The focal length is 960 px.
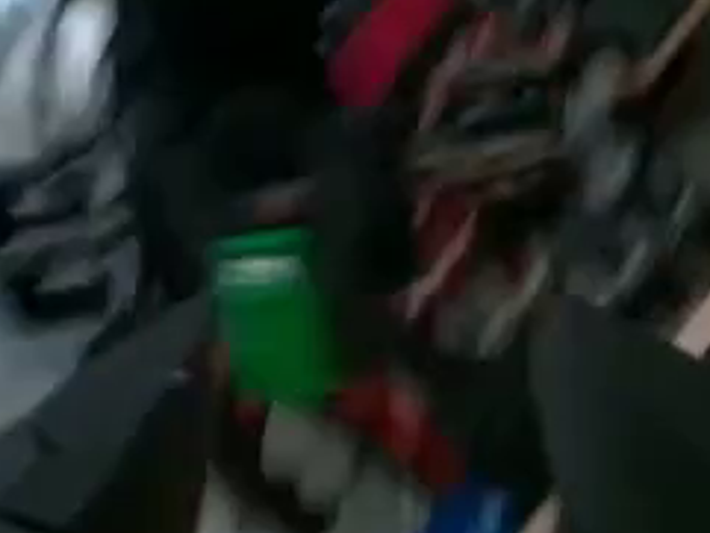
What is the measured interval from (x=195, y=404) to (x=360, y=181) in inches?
7.01

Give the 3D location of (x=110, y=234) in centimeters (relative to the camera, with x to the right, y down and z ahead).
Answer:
(-7.6, -1.0, 29.0)

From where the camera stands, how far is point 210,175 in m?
0.269

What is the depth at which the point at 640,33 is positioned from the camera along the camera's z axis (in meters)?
2.396

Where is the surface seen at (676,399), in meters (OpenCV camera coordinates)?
(0.026, 0.011, 0.081)

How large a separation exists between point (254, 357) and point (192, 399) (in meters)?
0.142

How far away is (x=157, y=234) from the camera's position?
0.906 feet

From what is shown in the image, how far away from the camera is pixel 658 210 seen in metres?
2.432

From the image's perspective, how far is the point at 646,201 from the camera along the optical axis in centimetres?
243.7

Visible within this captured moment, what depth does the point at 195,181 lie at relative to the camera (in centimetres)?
26.6

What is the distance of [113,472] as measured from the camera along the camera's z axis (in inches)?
2.58

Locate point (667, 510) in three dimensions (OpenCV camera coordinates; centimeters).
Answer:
(2.5, 1.9, 8.0)

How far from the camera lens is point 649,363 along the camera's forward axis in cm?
8.8

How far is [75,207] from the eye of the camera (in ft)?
0.960
